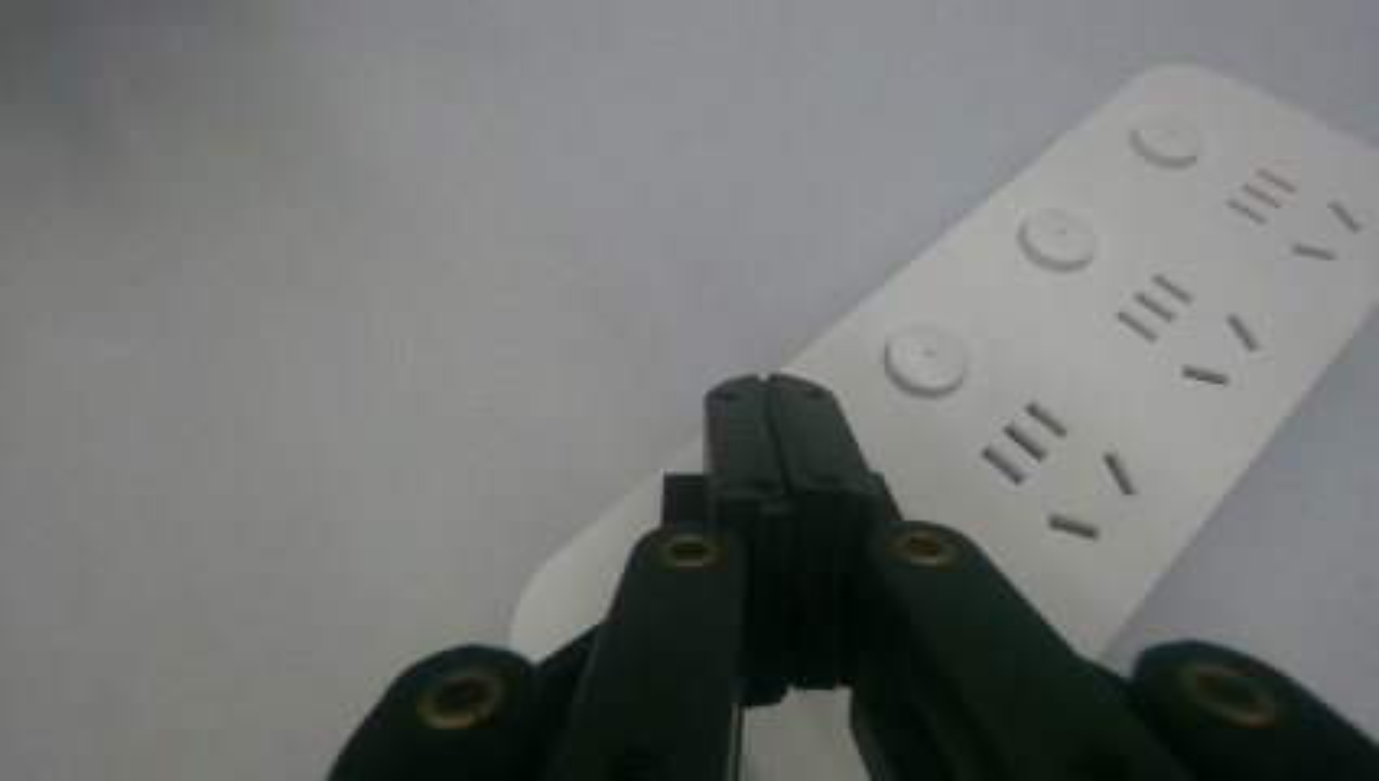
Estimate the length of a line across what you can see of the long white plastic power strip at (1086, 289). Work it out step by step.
Real span ≈ 6.5 cm
Edges: (983, 208), (1271, 436)
Span in the image = √((1271 − 983)² + (436 − 208)²) = 367 px
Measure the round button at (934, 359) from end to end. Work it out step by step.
Real span ≈ 1.4 cm
Edges: (886, 359), (967, 359)
Span in the image = 967 − 886 = 81 px
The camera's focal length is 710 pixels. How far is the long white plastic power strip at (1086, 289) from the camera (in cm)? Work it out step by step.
Distance from the camera = focal length × real span / span in the image = 710 × 6.5 / 367 = 12.6 cm
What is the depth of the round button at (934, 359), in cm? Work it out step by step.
Distance from the camera = focal length × real span / span in the image = 710 × 1.4 / 81 = 12.3 cm
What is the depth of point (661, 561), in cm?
6.9
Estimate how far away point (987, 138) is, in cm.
19.9
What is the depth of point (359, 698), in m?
0.132
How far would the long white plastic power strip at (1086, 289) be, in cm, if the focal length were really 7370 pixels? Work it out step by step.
Distance from the camera = focal length × real span / span in the image = 7370 × 6.5 / 367 = 130.5 cm
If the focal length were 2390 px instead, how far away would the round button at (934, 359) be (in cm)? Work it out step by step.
Distance from the camera = focal length × real span / span in the image = 2390 × 1.4 / 81 = 41.3 cm
